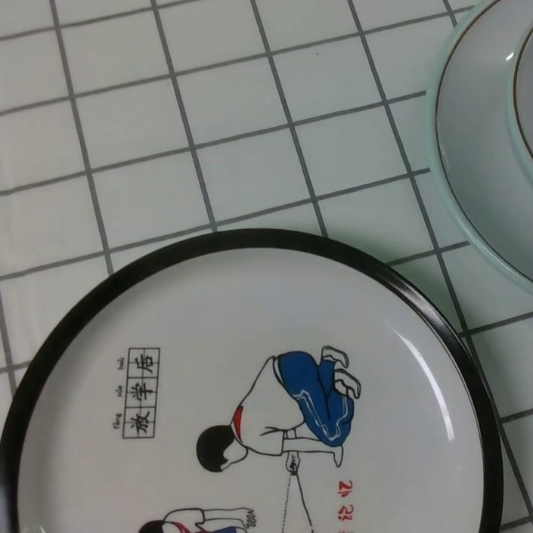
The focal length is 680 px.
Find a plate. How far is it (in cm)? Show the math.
Pixel: (253, 398)
Endpoints: (22, 381), (482, 381)
Size in pixels = 482 − 22 = 460 px
Real size ≈ 17.8 cm
Distance = focal length × real size / size in pixels = 680 × 17.8 / 460 = 26.3 cm
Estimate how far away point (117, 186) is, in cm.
30.9
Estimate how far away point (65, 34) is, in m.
0.330
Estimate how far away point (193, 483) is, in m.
0.269
